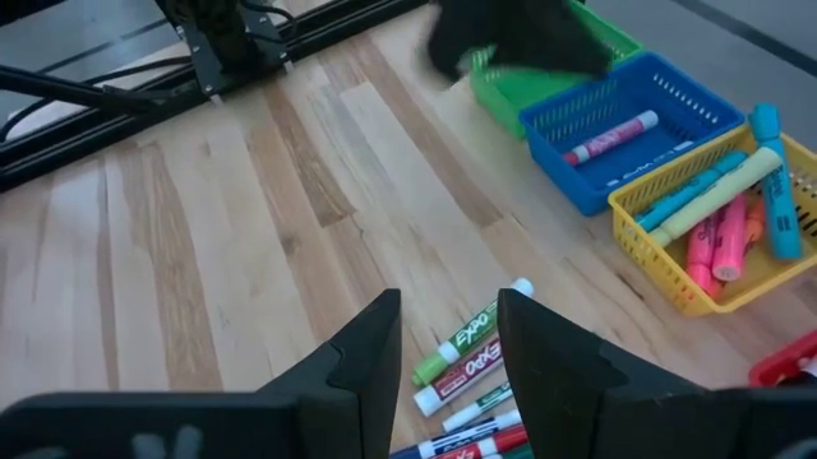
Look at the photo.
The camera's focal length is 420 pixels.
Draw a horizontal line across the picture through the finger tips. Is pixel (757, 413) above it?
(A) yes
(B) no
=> (B)
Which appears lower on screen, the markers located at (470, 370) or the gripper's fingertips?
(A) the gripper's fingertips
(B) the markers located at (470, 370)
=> (B)
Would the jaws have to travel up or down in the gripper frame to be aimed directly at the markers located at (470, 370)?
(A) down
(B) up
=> (A)
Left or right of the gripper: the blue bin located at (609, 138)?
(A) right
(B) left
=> (A)
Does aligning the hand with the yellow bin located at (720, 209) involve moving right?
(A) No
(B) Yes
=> (B)
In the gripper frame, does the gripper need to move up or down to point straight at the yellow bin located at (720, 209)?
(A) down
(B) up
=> (A)
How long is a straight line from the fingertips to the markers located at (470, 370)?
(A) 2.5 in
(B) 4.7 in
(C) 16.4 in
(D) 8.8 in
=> (D)
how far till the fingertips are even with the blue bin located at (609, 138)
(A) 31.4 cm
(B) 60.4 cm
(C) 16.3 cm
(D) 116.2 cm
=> (A)
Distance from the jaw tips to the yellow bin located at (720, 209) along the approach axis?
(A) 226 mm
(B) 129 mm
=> (A)
